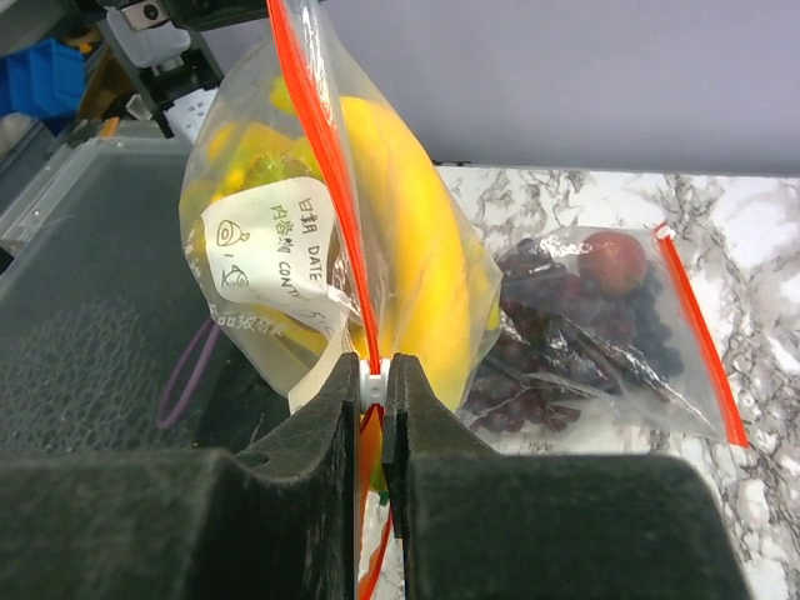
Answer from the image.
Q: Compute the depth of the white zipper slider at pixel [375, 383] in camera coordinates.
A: About 5.2 inches from the camera.
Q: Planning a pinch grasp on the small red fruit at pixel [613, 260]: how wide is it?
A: It's about 2.2 inches across.
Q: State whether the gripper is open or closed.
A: The gripper is closed, with its tips pinching the white zipper slider.
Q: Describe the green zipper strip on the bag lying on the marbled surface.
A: The zipper strip on that bag is red-orange rather than green, and it runs along the bag's right edge.
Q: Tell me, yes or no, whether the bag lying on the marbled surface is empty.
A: No, it holds fruit.
